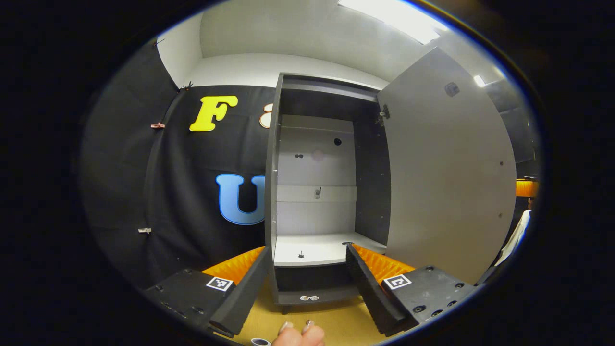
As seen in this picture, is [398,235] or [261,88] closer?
[398,235]

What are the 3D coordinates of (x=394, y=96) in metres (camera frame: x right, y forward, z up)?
(0.279, 0.364, 0.278)

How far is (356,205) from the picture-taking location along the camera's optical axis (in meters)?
0.668

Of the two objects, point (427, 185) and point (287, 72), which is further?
point (287, 72)

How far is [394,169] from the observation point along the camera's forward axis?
1.321 feet

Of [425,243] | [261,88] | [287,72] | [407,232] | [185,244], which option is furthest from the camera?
[261,88]

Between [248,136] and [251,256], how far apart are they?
2.638 feet

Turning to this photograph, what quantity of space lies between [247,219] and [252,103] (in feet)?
2.617

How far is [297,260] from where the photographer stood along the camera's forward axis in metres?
0.352

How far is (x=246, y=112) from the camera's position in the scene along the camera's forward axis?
827 millimetres

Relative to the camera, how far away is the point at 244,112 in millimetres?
823

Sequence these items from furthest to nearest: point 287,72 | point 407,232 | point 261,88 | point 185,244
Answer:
point 261,88
point 185,244
point 287,72
point 407,232

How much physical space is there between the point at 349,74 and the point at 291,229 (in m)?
1.756

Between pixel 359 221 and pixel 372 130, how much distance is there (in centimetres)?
43.8

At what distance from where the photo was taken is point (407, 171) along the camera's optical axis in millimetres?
350

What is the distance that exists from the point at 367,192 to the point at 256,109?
83.0cm

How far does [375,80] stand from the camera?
1394 mm

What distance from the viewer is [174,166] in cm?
64.5

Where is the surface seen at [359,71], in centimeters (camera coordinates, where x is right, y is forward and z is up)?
(63.7, 135.9, 139.6)

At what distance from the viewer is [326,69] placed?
1220 mm

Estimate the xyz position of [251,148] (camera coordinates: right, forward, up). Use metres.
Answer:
(-0.298, 0.791, 0.166)

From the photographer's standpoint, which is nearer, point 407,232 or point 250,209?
point 407,232

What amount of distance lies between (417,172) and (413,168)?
2.0 cm
